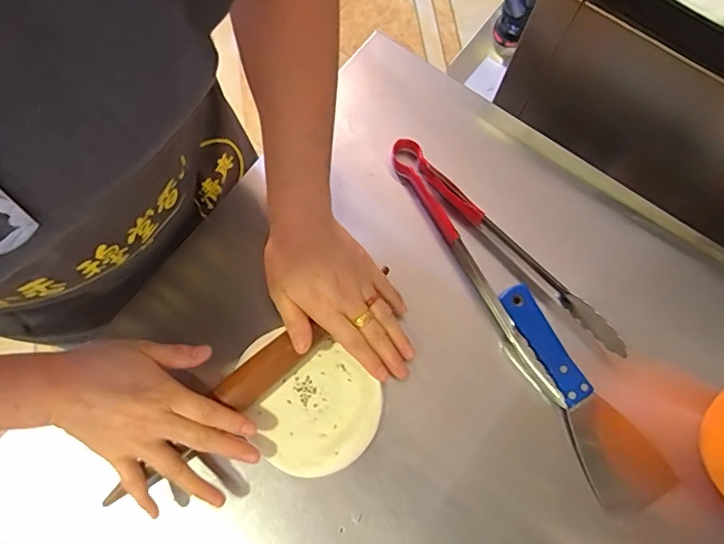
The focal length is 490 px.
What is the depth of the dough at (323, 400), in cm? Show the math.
Endpoints: (270, 464), (369, 373)
Actual span ≈ 11.8 cm
Span in the image = √((369 - 270)² + (464 - 373)²) = 134 px
Depth = focal length · actual span / span in the image = 490 · 11.8 / 134 = 43.1 cm
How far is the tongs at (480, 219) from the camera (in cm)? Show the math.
Endpoints: (395, 141), (625, 348)
Actual span ≈ 30.2 cm
Span in the image = √((625 - 395)² + (348 - 141)²) = 309 px
Depth = focal length · actual span / span in the image = 490 · 30.2 / 309 = 47.9 cm
